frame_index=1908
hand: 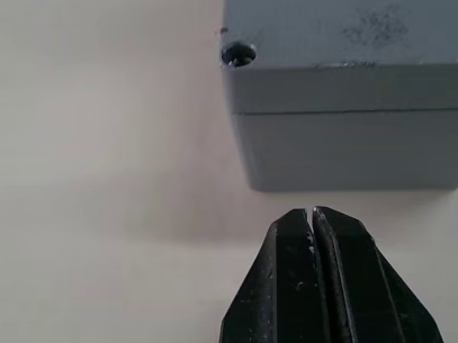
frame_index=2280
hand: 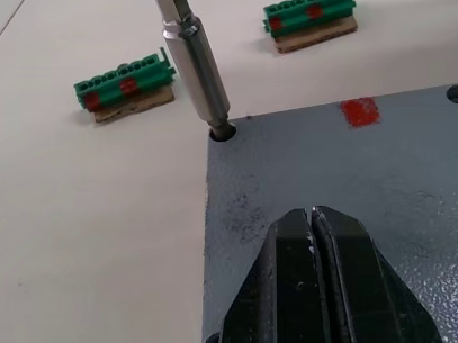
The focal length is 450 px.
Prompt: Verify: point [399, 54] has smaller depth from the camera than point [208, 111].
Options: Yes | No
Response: No

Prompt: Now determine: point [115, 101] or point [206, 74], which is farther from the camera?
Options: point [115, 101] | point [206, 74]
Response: point [115, 101]

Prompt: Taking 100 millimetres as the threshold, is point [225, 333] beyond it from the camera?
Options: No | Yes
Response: No

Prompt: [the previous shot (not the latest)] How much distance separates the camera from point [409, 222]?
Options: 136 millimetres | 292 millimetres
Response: 136 millimetres

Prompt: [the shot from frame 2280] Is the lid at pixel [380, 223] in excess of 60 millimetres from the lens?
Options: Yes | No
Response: Yes

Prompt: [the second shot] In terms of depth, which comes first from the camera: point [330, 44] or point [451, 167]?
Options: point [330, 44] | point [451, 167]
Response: point [451, 167]

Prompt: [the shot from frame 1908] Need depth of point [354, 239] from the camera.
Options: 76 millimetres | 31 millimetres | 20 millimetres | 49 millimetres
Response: 76 millimetres

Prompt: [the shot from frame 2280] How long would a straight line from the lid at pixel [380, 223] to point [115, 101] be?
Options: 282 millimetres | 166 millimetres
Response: 166 millimetres

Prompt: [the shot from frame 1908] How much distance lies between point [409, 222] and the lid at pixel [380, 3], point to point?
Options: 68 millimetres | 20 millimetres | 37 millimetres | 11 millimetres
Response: 68 millimetres

